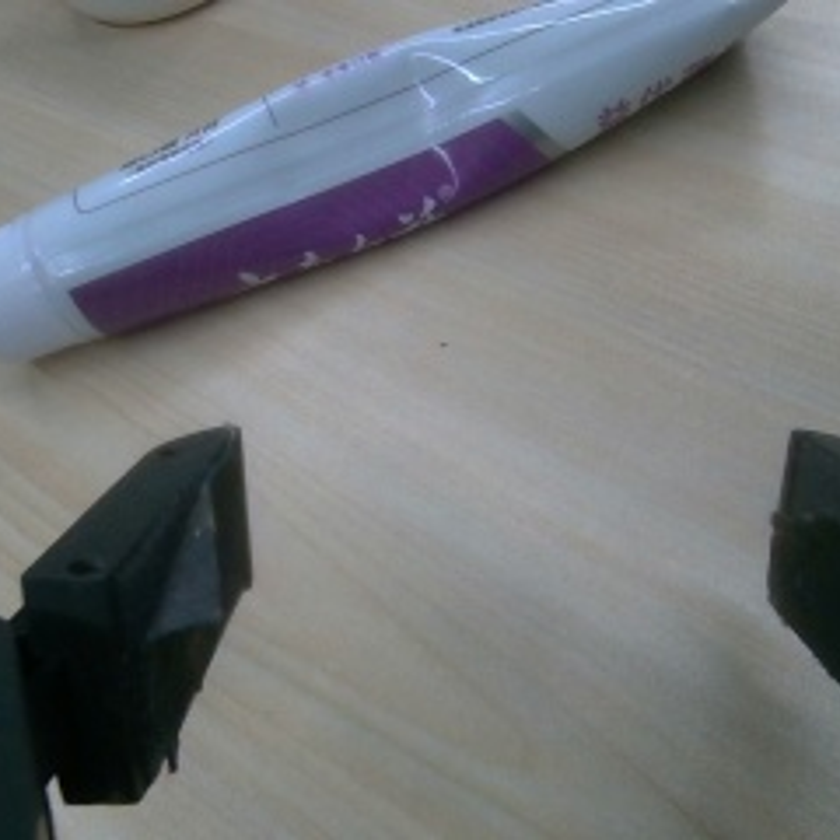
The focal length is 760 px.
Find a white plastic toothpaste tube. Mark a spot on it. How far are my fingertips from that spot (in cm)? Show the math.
Where the fingertips would meet: at (499, 464), depth ~ 11.2 cm
White plastic toothpaste tube: at (393, 138), depth ~ 16.3 cm
Ahead = object depth - fingertip depth = 16.3 - 11.2 = 5.1 cm
Right of the fingertips ~ -1.9 cm
Down from the fingertips ~ -6.7 cm
Straight-line distance = sqrt(ahead**2 + right**2 + down**2) = sqrt(5.1**2 + (-1.9)**2 + (-6.7)**2) = 8.6 cm
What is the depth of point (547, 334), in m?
0.159
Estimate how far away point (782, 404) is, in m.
0.143
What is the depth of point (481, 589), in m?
0.136
